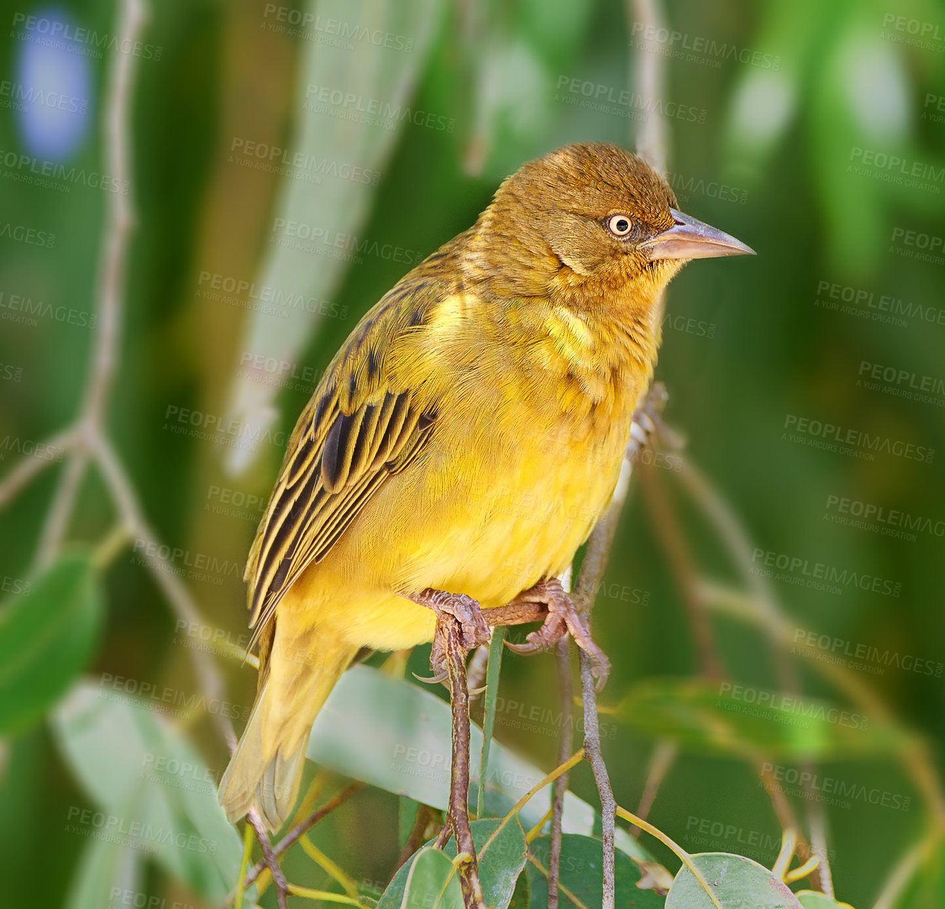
(1) The thin branch at [162, 574] — how wide is it in reality?
Solution: 0.4 centimetres.
(2) The green leaf at [422, 750] — how wide is it in reality?
Solution: 2.1 centimetres.
(3) The yellow bird — how wide is it in reality?
A) 6.2 centimetres
B) 3.4 centimetres
Solution: A)
(4) Depth of the yellow bird from the viewer?
A) 28.2 centimetres
B) 48.5 centimetres
Solution: A)
(5) Quick question, how long is the yellow bird?
A) 15.4 centimetres
B) 32.1 centimetres
Solution: A)
